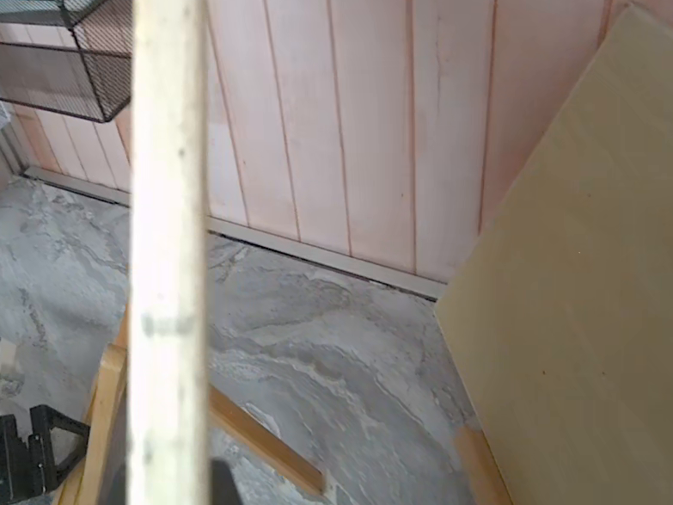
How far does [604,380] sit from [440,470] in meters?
0.194

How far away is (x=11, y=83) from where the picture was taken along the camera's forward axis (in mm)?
638

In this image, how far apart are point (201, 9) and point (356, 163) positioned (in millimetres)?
603

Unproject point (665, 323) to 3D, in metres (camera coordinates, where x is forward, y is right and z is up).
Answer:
(0.397, 0.176, -0.032)

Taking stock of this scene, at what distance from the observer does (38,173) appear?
3.053ft

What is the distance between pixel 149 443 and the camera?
0.061 m

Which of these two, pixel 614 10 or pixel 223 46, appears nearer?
pixel 614 10

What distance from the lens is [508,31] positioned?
1.658 feet

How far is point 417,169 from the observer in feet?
2.091

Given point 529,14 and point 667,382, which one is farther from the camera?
point 529,14

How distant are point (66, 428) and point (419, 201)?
0.416 m

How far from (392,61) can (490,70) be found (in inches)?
3.29

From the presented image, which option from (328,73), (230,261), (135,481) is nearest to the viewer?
(135,481)

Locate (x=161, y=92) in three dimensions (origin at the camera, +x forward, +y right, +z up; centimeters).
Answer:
(6.2, -2.0, 1.7)

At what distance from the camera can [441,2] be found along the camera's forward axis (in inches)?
19.95

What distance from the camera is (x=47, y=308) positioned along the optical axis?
2.405ft

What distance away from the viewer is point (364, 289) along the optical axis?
70.7 centimetres

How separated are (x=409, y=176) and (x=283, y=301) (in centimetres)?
19.9

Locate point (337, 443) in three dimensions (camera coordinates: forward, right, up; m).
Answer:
(0.597, -0.008, -0.166)

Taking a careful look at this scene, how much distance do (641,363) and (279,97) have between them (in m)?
0.392

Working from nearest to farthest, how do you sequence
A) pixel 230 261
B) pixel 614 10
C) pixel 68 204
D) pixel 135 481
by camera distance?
pixel 135 481 < pixel 614 10 < pixel 230 261 < pixel 68 204

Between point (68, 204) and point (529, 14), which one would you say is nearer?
point (529, 14)

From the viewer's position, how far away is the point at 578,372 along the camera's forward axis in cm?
45.4
